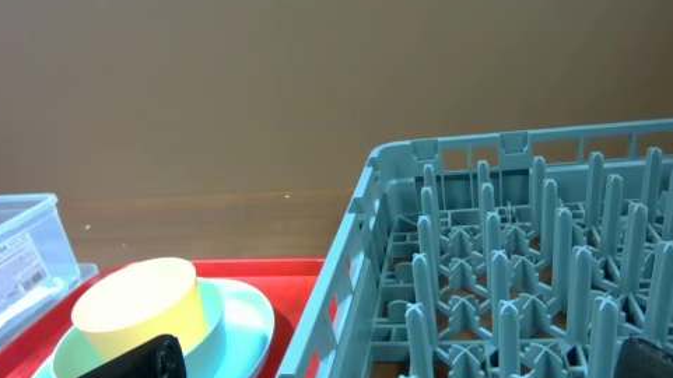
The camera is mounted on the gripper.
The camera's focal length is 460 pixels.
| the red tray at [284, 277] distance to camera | 452mm |
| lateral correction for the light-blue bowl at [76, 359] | left |
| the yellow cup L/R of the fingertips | left |
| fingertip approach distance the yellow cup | 160mm |
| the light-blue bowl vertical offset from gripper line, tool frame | 161mm down |
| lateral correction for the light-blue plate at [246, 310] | left |
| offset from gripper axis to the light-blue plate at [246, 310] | 132mm left, 180mm down |
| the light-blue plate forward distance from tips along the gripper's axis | 236mm |
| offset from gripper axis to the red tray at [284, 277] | 117mm left, 194mm down |
